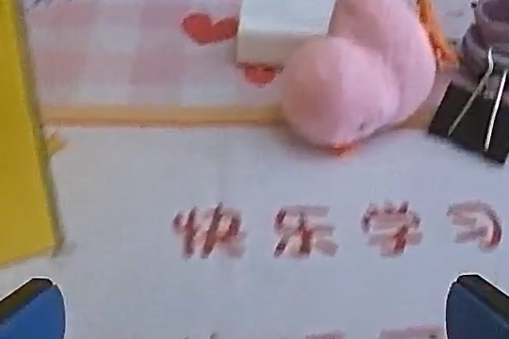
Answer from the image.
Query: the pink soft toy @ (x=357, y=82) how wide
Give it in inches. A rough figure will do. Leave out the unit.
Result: 3
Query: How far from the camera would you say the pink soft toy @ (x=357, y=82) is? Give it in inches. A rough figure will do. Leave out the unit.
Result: 12
